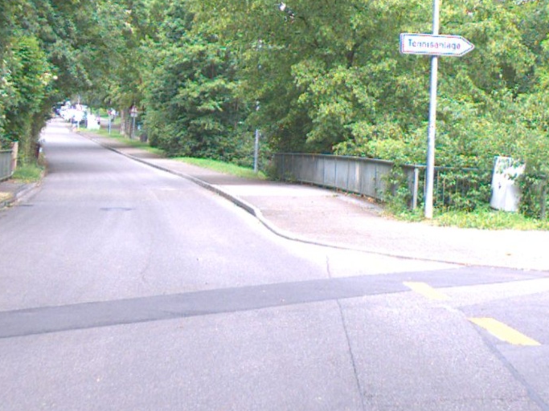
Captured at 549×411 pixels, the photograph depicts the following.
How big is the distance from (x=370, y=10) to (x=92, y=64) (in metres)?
21.2

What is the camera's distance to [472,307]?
12694mm

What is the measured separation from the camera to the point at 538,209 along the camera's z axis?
24.6 m

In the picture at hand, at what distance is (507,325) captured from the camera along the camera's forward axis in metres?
11.5

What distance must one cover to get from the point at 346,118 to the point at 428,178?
495 inches

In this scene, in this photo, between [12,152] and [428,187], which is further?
[12,152]

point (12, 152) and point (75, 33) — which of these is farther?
point (75, 33)

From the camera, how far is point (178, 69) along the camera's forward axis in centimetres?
7860

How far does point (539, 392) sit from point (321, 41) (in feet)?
107

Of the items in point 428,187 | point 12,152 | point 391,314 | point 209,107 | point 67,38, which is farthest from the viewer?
point 209,107

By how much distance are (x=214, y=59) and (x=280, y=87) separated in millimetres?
32108

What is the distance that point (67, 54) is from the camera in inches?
2160

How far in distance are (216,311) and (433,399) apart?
434 centimetres

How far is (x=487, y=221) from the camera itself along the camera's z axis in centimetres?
2254

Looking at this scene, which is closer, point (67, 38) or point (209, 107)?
point (67, 38)

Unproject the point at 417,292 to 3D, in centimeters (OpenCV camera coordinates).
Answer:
(154, 89, 1389)

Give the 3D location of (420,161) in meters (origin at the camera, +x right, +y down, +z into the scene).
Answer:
(3.01, -0.87, 26.72)

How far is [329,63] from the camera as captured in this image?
4060 centimetres

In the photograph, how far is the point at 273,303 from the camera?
1279 centimetres

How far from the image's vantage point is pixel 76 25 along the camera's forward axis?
185ft

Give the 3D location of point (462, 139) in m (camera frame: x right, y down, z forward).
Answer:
(3.86, -1.30, 26.54)

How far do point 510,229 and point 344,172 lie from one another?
1459cm

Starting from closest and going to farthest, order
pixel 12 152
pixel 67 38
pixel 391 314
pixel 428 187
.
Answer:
pixel 391 314 < pixel 428 187 < pixel 12 152 < pixel 67 38
